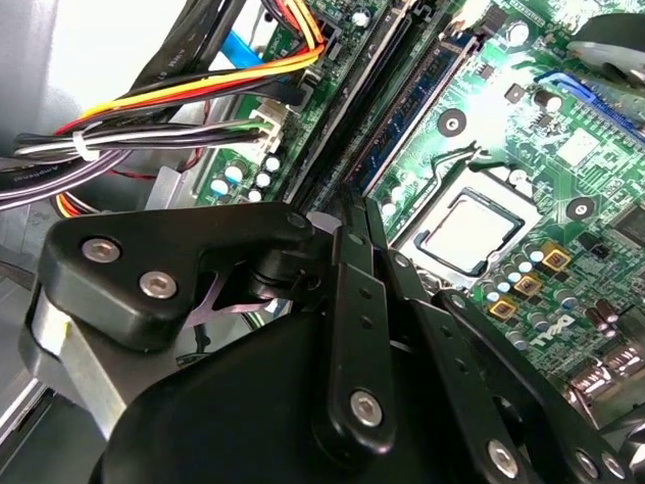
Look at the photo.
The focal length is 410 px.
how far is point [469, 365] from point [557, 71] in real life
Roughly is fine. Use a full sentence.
Measured point to point, point [557, 71] and point [469, 365] are 5 inches apart.
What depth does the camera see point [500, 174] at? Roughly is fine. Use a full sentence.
Seen from the camera, point [500, 174] lies at a depth of 7 inches.
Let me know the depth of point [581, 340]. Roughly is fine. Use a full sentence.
From the lens, point [581, 340] is about 9 inches away.
